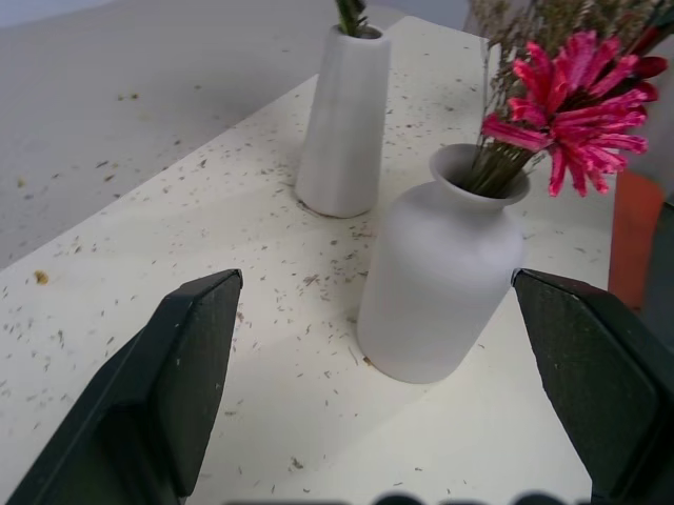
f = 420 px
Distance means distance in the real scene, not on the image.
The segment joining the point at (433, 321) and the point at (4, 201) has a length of 35.0 cm.
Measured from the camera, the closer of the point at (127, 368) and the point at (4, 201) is the point at (127, 368).
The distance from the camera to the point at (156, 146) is 40.4 cm.
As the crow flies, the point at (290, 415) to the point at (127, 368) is 19.2 cm.
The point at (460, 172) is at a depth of 19.9 cm.
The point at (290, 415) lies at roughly 23.9 cm from the camera.
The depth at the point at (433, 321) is 21.0 cm.
